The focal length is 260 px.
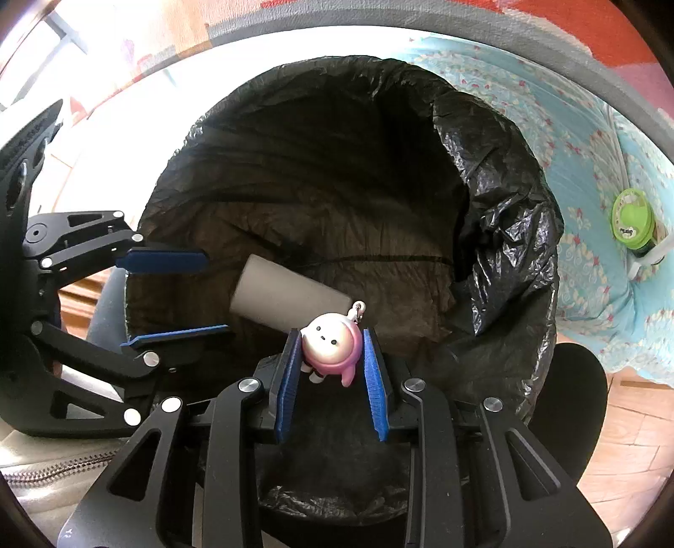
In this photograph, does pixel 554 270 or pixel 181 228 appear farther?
pixel 181 228

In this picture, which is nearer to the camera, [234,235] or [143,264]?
[143,264]

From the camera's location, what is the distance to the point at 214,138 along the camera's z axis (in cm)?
13.4

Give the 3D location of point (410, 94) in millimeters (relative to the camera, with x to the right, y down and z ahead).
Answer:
(33, -80, 90)

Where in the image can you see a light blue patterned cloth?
(589, 210)

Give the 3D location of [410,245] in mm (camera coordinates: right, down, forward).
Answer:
(64, -26, 220)

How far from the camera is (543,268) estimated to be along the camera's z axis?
2.63 inches

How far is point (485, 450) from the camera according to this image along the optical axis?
51 mm

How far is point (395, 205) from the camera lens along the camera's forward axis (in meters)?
0.207

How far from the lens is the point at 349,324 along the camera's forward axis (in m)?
0.116

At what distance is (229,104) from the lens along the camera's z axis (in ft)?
0.391

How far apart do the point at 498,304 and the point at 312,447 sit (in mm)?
130

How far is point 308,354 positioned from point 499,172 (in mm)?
106

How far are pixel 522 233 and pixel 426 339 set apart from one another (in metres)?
0.144

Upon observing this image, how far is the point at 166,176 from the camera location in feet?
0.429

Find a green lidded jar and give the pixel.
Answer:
(632, 223)

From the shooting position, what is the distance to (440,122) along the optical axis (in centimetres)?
8.1

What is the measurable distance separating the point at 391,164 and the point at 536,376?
0.498 ft
